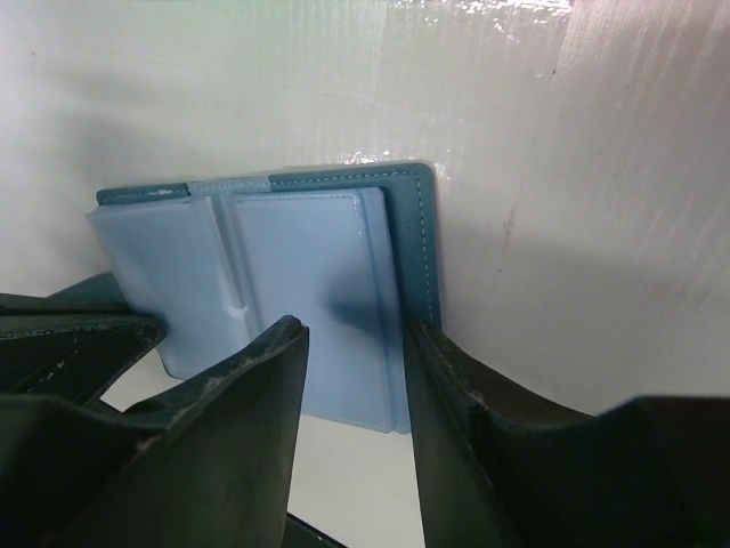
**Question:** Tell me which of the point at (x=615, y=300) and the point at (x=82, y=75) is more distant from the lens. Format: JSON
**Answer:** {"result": "point at (x=82, y=75)"}

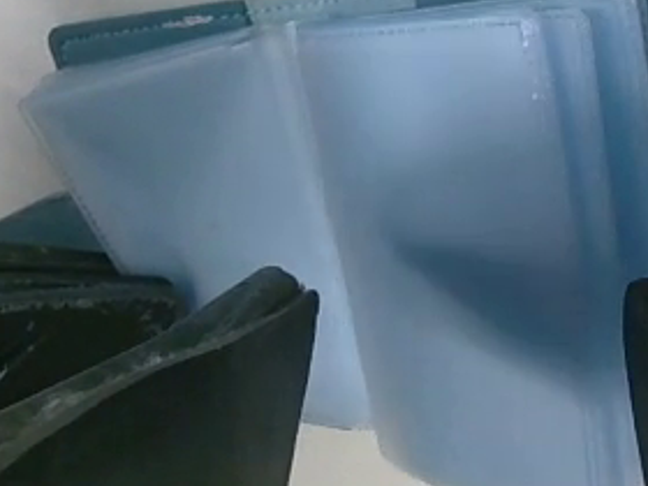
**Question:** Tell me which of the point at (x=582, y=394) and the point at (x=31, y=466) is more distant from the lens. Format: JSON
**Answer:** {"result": "point at (x=582, y=394)"}

